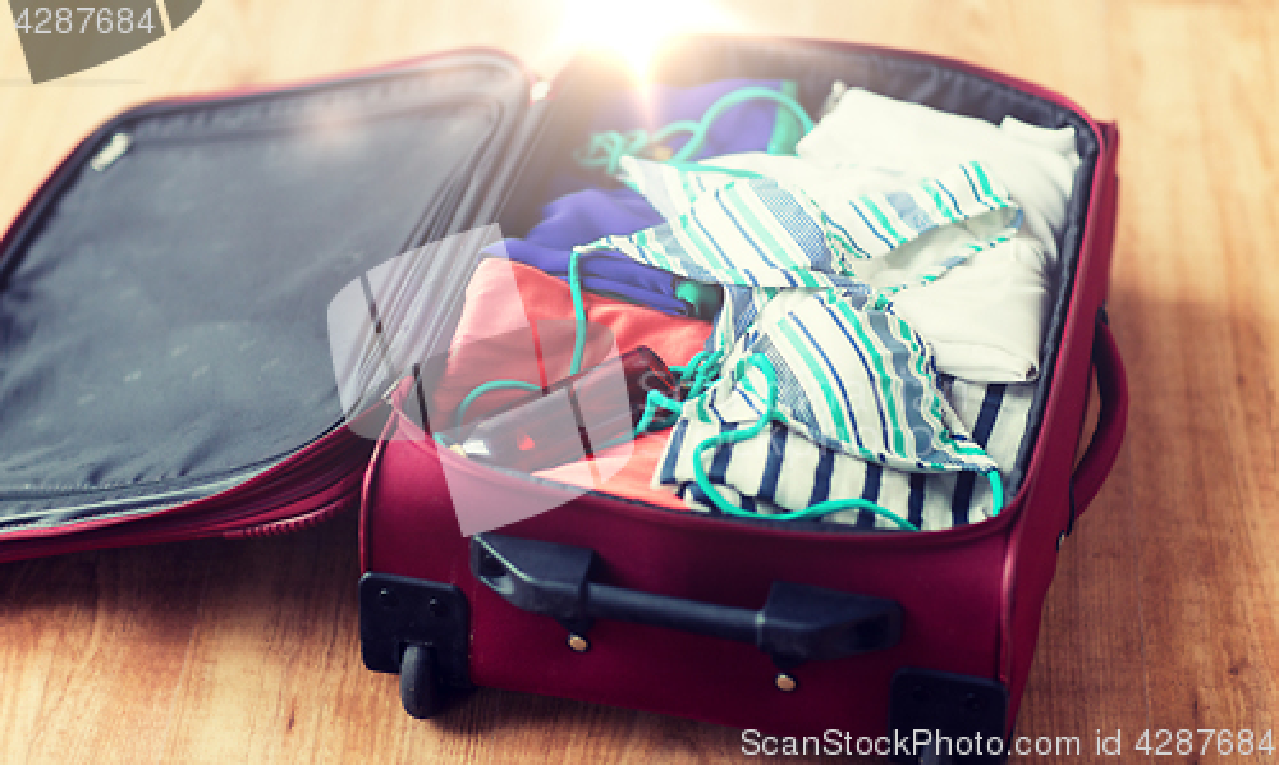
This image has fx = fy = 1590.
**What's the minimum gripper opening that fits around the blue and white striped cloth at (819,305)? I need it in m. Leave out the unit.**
0.259

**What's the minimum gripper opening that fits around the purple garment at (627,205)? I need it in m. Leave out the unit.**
0.180

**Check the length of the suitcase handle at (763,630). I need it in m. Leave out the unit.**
0.229

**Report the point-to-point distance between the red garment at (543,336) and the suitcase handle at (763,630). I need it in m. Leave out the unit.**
0.250

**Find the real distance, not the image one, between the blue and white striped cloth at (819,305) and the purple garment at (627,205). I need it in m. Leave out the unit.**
0.204

